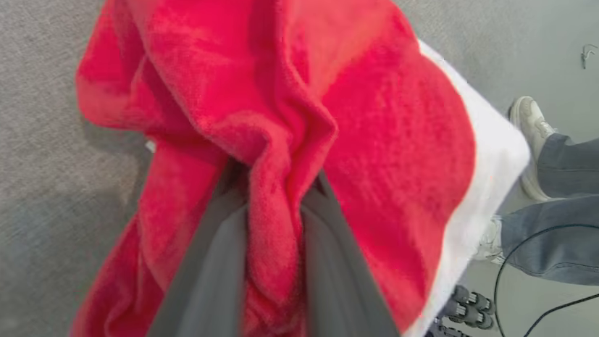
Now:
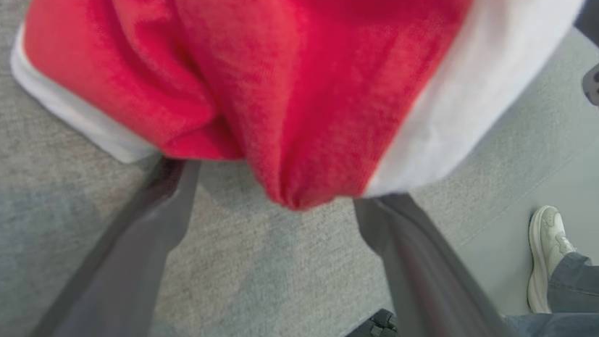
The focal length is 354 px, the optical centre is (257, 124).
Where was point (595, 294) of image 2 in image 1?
[578, 171]
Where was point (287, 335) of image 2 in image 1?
out of view
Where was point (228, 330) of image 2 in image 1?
out of view
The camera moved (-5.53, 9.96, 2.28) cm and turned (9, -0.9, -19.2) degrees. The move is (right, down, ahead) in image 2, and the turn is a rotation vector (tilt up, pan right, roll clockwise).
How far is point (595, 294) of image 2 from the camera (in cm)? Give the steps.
In image 1: (578, 171)
Lens distortion: too large to triangulate
Depth by eye ≈ 67.2 cm
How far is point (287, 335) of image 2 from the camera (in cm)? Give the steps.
In image 1: out of view, so can't triangulate
Depth by eye ≈ 12.3 cm
